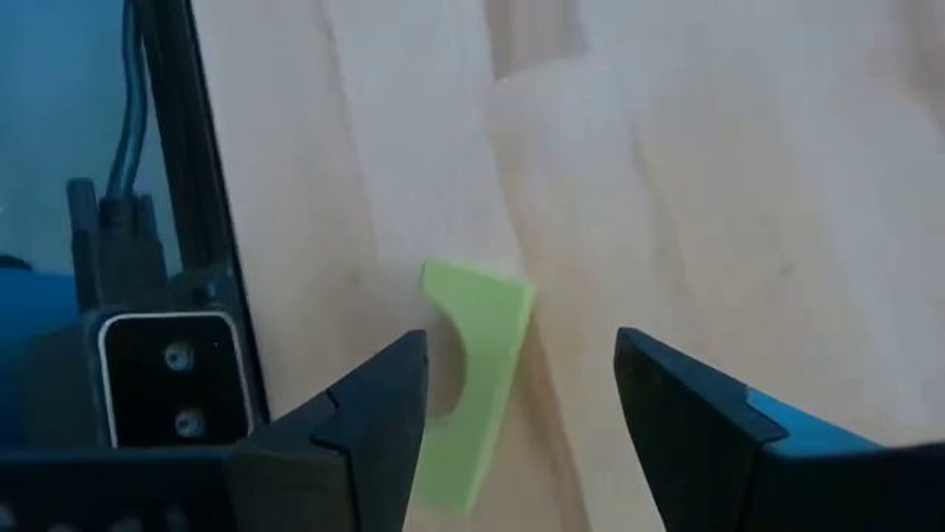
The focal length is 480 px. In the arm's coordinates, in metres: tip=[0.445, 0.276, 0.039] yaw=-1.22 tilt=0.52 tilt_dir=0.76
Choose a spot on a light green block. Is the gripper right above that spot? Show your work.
Light green block: pixel (483, 300)
Going straight down, the gripper lands at: (545, 341)
Offset right in the picture ~ -0.013 m
Offset up in the picture ~ 0.011 m
Picture right, in the arm's axes = (cos(yaw), sin(yaw)) = (cos(-1.22), sin(-1.22)) = (0.344, -0.939)
Picture up, in the arm's axes = (-sin(yaw), cos(yaw)) = (0.939, 0.344)
Move = offset right * picture right + offset up * picture up = -0.013 * (0.344, -0.939) + 0.011 * (0.939, 0.344) = (0.006, 0.016) m
New position = tip + move = (0.445, 0.276) + (0.006, 0.016) = (0.451, 0.292) m
Length of the move = sqrt(0.006**2 + 0.016**2) = 0.017 m
Lined up (within 0.02 m)? 0.017 < 0.02, so yes
